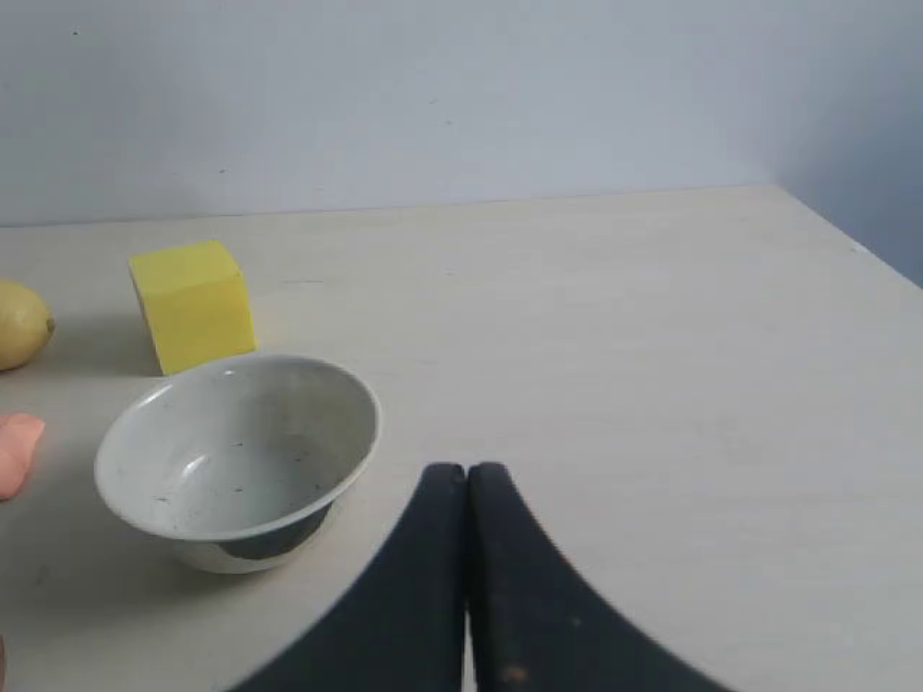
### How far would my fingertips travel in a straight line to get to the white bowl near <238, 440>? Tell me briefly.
roughly 27.0 cm

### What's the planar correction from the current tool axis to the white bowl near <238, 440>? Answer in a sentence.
Move the gripper 11.2 cm to the left and 11.2 cm down.

